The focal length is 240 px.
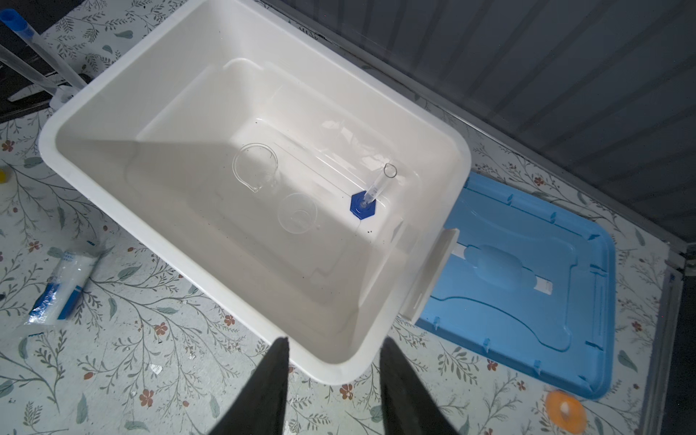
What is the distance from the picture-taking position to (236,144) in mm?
399

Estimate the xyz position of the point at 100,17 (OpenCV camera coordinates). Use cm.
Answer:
(-43.2, -33.5, 44.7)

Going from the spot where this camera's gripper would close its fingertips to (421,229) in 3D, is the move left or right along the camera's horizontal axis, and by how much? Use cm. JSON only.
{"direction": "right", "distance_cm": 7.6}

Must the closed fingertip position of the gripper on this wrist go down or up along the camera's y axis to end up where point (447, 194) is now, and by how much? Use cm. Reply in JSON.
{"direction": "up", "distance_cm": 6.5}

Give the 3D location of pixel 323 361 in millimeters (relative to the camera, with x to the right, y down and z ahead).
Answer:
(-9, 101, 176)

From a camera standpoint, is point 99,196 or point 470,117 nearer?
point 99,196

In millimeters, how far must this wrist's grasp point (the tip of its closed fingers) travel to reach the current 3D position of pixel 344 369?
98

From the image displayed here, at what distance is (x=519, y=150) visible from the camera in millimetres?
443

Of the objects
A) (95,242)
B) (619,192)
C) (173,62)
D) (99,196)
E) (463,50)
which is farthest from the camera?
(619,192)

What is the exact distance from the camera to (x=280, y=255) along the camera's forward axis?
357mm

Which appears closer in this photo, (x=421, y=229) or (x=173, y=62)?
(x=421, y=229)

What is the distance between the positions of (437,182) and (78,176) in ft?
1.04

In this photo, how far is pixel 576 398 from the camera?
334 mm

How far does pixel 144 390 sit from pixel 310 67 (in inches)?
16.47

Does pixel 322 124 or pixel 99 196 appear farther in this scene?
pixel 322 124

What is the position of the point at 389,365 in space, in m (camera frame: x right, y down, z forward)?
(0.018, 0.047, 0.079)

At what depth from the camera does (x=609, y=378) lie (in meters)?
0.33

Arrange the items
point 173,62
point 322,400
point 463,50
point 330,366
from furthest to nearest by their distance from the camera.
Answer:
point 463,50 > point 322,400 > point 173,62 > point 330,366

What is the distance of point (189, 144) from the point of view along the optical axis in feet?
1.09

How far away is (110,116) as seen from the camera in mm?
236

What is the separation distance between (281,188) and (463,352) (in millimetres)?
348

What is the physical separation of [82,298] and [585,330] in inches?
27.98

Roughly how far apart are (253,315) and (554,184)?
0.52m

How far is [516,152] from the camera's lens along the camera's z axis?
442mm

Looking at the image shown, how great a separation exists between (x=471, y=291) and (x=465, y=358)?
0.09 meters

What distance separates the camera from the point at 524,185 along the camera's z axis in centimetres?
42.2

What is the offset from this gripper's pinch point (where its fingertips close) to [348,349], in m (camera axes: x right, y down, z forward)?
(0.011, 0.053, 0.101)
